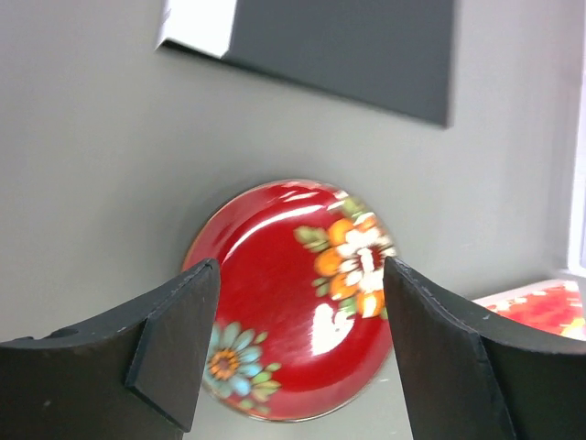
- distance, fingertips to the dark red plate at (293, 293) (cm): 10
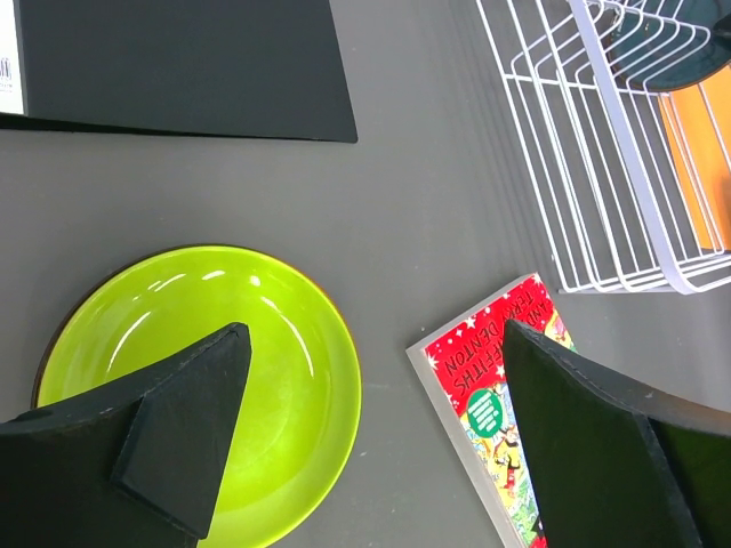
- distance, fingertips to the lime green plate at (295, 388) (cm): 13
